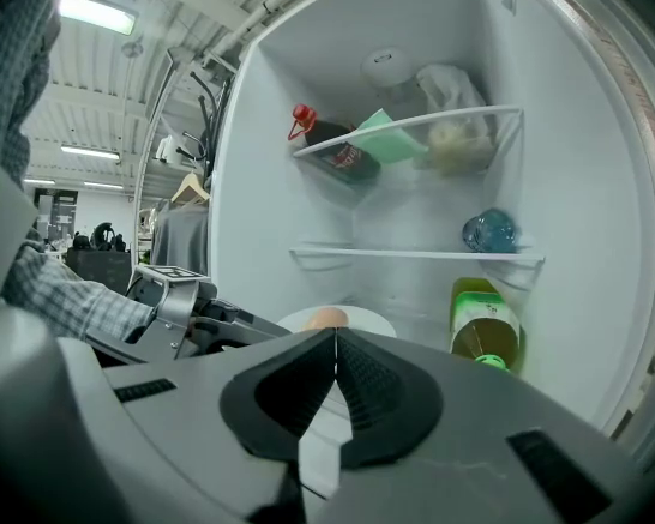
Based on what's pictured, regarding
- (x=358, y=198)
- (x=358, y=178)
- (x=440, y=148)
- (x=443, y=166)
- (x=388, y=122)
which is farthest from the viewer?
(x=358, y=198)

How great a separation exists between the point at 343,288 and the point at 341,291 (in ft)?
0.052

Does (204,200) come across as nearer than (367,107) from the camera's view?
No

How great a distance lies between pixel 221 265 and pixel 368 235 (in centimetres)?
43.0

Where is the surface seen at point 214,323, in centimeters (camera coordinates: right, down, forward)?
(-10.1, 5.6, 14.7)

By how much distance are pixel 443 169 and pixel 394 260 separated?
0.956 ft

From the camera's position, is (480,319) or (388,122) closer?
(480,319)

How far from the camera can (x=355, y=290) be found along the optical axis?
0.597 meters

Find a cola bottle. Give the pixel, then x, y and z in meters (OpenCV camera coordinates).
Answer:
(338, 150), at (0.022, -0.232, 0.336)

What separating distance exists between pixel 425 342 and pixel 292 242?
1.483 feet

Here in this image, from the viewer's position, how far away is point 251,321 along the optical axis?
17.2cm

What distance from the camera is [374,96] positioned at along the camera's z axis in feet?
1.147

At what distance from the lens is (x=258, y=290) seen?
31.3cm

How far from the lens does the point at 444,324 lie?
1.428 feet

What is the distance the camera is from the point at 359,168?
0.431 metres

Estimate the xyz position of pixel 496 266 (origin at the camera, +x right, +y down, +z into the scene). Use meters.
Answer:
(0.335, 0.017, 0.282)

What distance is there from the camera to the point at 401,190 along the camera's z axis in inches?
19.21

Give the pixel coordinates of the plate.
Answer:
(366, 323)

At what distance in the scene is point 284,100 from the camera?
0.970 ft
